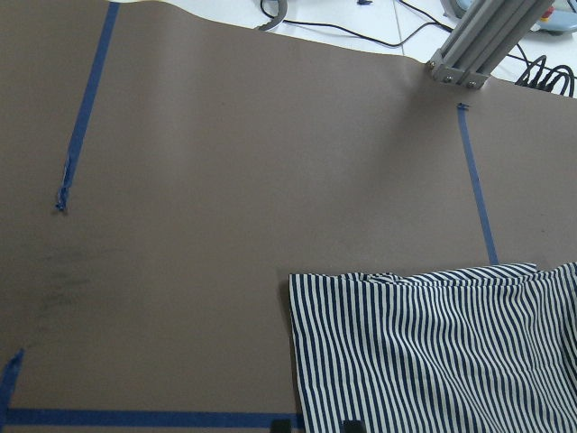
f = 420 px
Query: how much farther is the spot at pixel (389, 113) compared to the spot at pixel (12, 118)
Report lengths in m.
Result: about 0.116 m
